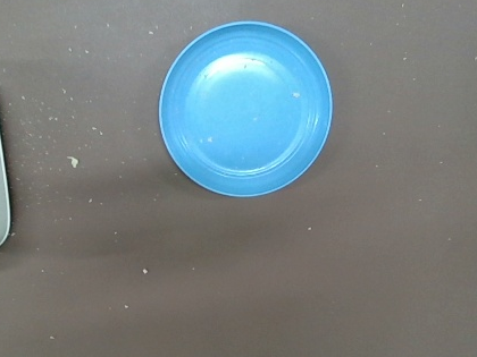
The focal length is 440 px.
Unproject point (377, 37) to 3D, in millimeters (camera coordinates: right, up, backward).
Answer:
(160, 162, -537)

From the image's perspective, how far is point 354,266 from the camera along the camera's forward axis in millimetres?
601

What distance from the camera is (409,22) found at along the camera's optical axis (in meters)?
0.537

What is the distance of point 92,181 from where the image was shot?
1.740 feet

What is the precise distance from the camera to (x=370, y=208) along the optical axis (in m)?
0.585

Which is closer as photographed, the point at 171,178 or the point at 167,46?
the point at 167,46

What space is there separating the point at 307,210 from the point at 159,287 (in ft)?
0.719

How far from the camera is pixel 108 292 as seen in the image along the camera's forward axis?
56.6 centimetres

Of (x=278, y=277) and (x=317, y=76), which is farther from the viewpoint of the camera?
(x=278, y=277)

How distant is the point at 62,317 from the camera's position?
56.5cm

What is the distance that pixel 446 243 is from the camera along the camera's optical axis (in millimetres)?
611

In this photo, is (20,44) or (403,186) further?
(403,186)

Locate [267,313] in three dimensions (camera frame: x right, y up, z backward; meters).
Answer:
(0.039, -0.187, -0.602)

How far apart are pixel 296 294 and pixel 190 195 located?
0.667ft

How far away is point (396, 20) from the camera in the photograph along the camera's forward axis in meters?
0.535

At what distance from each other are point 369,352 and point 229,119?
0.393 m

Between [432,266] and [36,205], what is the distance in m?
0.529
